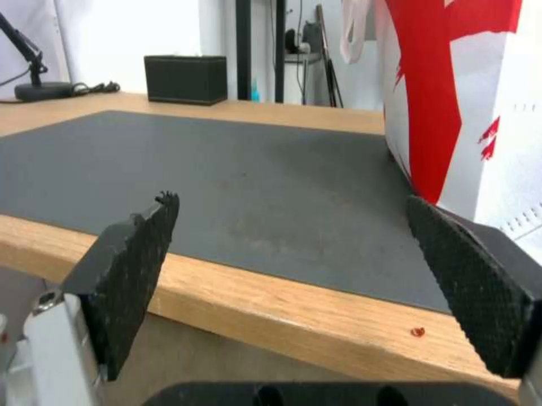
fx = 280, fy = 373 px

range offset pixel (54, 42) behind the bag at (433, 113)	0.712 metres
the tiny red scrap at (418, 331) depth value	0.183 metres
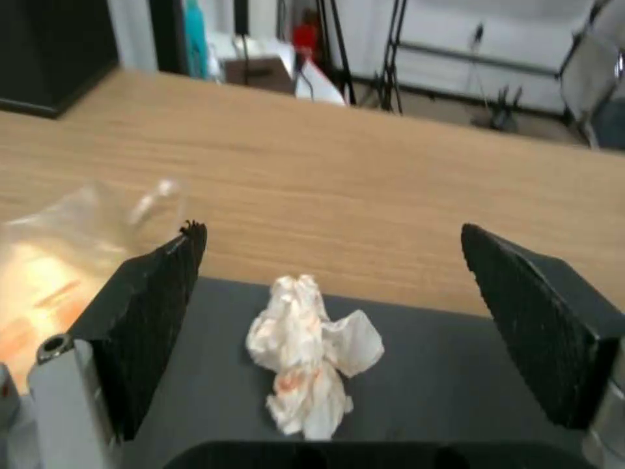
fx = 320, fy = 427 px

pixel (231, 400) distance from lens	0.161 metres
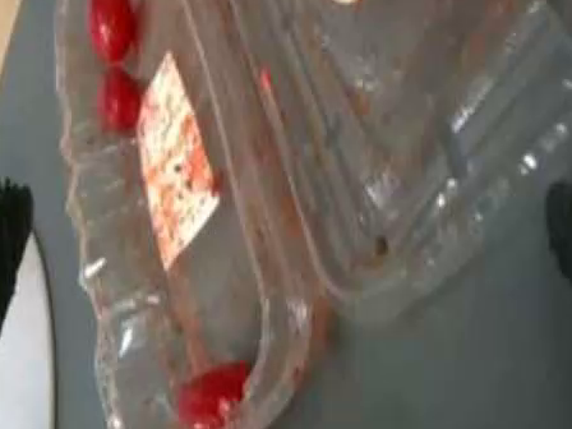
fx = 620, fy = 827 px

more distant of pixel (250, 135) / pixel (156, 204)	pixel (156, 204)
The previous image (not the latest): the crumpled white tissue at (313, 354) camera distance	0.155 metres
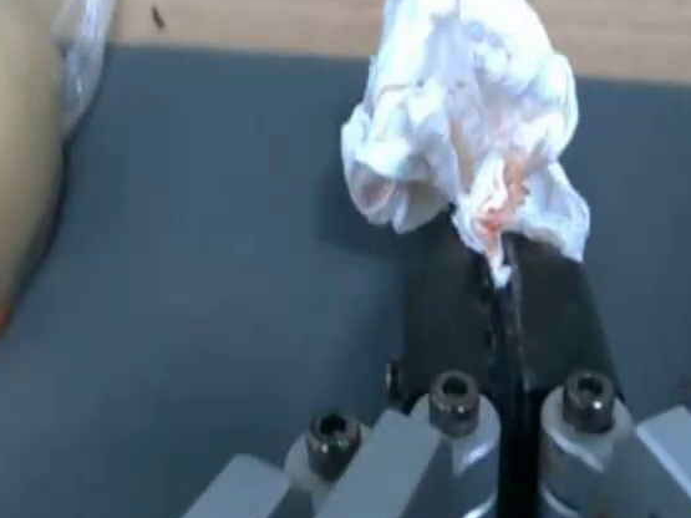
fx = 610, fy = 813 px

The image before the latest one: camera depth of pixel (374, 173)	0.168 metres
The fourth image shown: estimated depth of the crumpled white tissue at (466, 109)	0.114 metres
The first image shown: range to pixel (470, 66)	0.204 metres
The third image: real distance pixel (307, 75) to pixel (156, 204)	0.077 metres
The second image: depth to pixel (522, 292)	0.093 metres
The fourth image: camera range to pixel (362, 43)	0.160 metres
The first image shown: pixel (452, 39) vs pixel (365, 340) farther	pixel (452, 39)
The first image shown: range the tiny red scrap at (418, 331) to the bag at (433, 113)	0.141 metres
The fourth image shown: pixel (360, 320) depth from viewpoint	0.122 metres
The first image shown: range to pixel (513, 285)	0.073 metres
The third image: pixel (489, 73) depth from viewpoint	0.143 metres
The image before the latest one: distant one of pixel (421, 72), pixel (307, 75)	pixel (307, 75)
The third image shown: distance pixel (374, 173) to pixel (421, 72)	0.024 metres
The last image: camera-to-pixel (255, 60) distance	0.158 metres
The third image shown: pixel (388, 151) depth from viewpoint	0.164 metres
